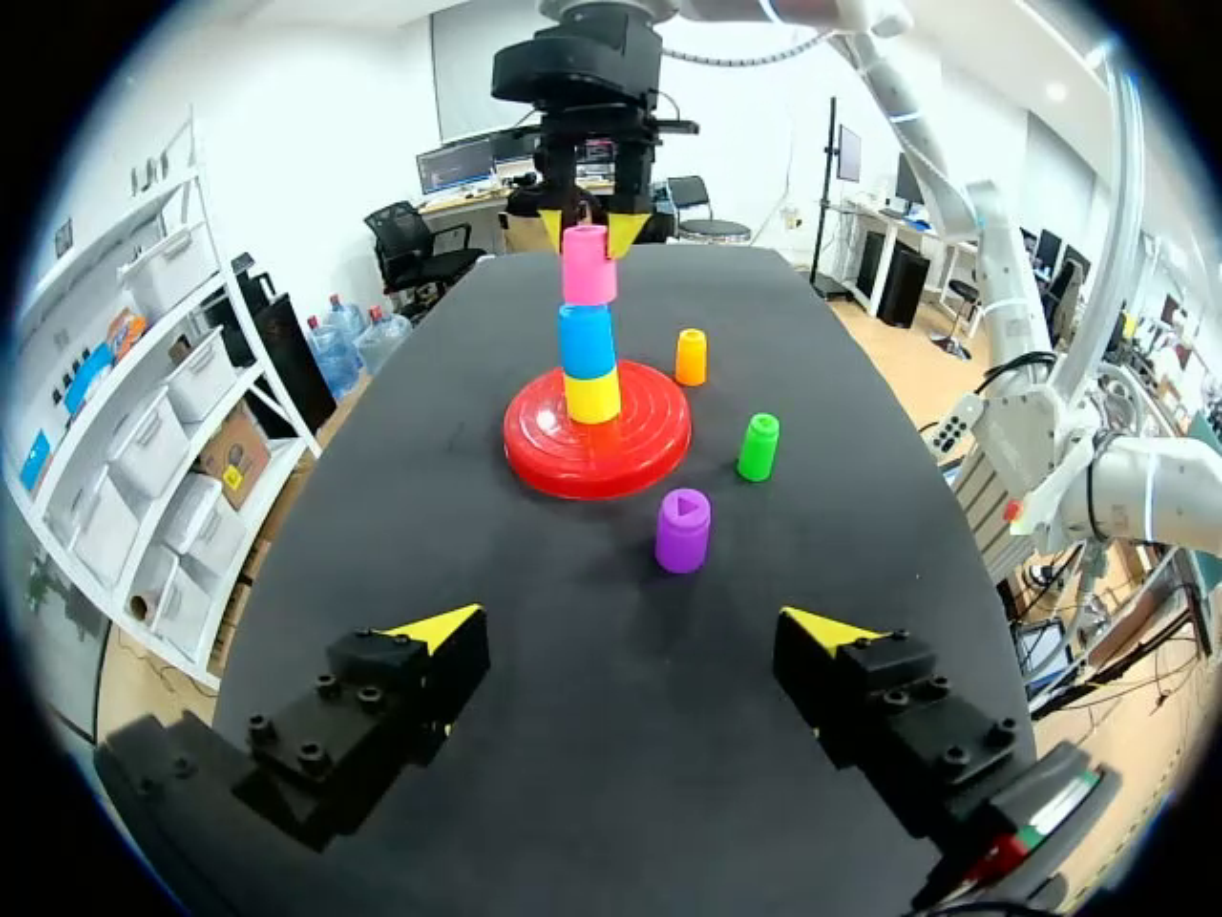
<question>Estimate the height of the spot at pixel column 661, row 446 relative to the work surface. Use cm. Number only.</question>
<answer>2.1</answer>
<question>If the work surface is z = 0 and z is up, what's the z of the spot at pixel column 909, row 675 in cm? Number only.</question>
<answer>17.2</answer>
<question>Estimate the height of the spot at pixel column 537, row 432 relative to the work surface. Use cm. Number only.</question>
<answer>2.2</answer>
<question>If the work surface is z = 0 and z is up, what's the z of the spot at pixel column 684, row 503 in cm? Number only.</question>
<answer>4.8</answer>
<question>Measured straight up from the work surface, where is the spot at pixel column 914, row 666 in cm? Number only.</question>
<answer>17.4</answer>
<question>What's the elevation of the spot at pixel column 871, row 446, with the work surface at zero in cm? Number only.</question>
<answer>0.0</answer>
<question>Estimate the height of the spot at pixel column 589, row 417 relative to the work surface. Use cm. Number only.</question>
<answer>2.9</answer>
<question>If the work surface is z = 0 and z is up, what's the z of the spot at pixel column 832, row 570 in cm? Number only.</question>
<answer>0.0</answer>
